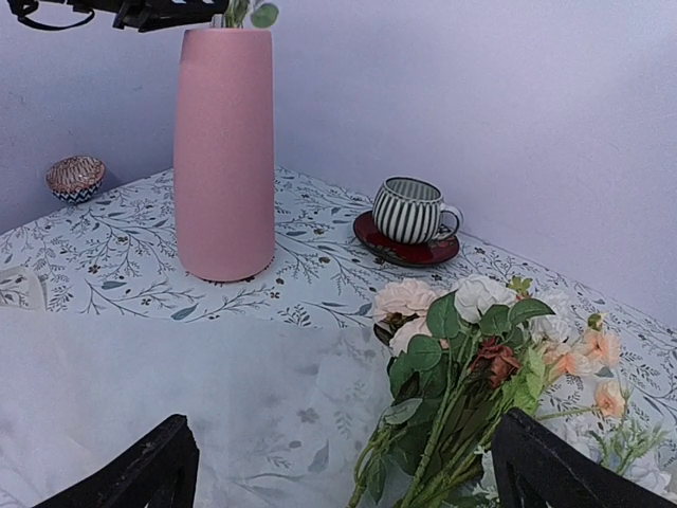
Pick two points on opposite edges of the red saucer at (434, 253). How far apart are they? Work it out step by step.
True size ≈ 14.5 cm
Edge pixels: (353, 228), (451, 258)
Size in the image = √((451 − 353)² + (258 − 228)²) = 102 px
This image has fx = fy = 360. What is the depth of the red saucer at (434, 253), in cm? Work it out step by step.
Distance = focal length × true size / size in the image = 360 × 14.5 / 102 = 51.2 cm
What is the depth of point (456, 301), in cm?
32.1
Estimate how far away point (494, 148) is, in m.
0.50
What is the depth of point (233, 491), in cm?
20.6
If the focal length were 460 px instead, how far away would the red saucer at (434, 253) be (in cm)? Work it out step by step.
Distance = focal length × true size / size in the image = 460 × 14.5 / 102 = 65.4 cm
